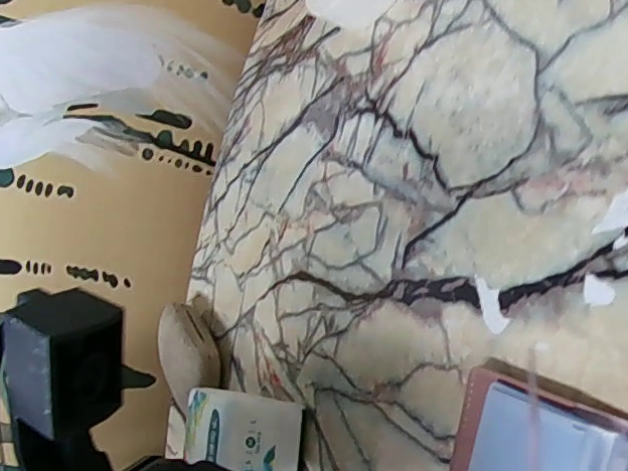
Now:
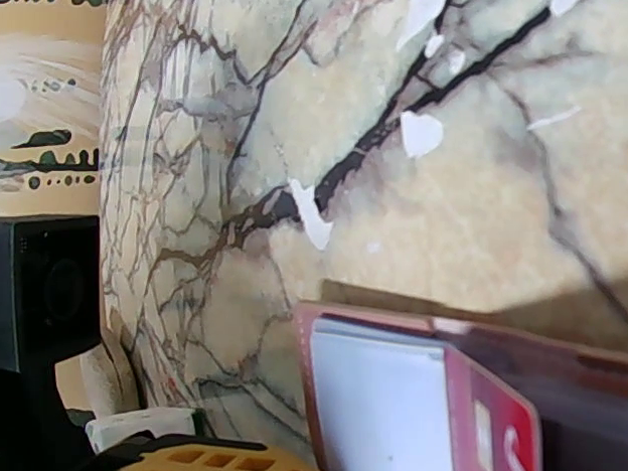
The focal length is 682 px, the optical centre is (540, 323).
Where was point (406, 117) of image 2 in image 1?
[589, 277]
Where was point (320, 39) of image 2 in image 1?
[529, 194]
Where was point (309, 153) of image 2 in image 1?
[500, 267]
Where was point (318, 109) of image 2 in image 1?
[516, 241]
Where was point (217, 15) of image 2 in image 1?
[420, 117]
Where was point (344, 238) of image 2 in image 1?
[518, 333]
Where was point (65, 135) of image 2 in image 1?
[186, 121]
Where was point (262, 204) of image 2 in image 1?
[442, 283]
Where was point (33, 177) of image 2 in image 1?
[148, 149]
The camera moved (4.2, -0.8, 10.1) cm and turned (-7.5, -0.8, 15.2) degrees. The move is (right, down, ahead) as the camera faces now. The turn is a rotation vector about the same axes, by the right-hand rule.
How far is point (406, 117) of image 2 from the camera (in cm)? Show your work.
Same point in image 1: (589, 277)
Lens distortion: too large to triangulate
Depth by eye ≈ 14.2 cm
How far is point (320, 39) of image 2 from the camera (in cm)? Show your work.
Same point in image 1: (529, 194)
Lens distortion: too large to triangulate
Depth by eye ≈ 17.0 cm
